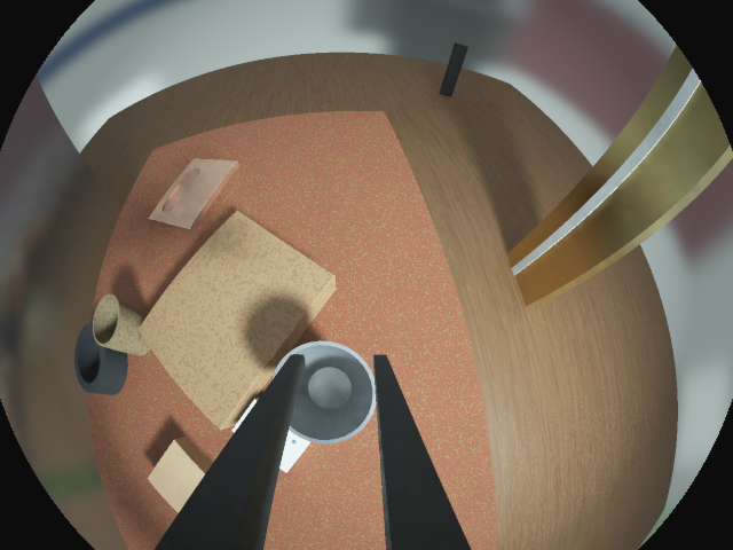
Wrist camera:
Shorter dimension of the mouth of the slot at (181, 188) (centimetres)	3.6
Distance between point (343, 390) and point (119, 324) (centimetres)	27.8
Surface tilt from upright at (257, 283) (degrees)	90
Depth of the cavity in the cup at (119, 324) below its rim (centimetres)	6.9
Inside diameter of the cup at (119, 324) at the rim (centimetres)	6.1
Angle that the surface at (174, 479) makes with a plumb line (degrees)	90
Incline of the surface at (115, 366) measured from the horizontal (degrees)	90
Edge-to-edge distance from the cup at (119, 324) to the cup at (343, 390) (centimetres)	21.7
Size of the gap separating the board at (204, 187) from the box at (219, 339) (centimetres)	7.8
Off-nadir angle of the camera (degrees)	25
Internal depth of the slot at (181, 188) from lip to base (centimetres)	0.5
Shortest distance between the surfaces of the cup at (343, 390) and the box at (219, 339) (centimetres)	2.9
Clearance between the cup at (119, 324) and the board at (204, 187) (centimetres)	14.3
